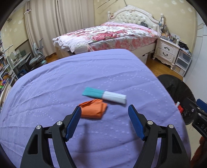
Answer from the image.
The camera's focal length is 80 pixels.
The distance from the camera to the orange paper at pixel x=94, y=110 is 13 centimeters.
Relative to the lilac quilted cover at pixel x=77, y=80, point x=57, y=35 is further back by 164 centimeters.
Judging by eye, point x=148, y=98 is 15 centimeters from the camera.
Looking through the camera, the box at pixel x=104, y=95 is about 16 centimeters away.
Measured from the camera, the purple cloth at pixel x=52, y=90 is 19 centimeters away.
In terms of distance to the camera, between point x=139, y=91 and point x=81, y=138 the larger belongs to point x=139, y=91.
Depth comparison of point x=164, y=65 and point x=172, y=85: the farther is point x=164, y=65.
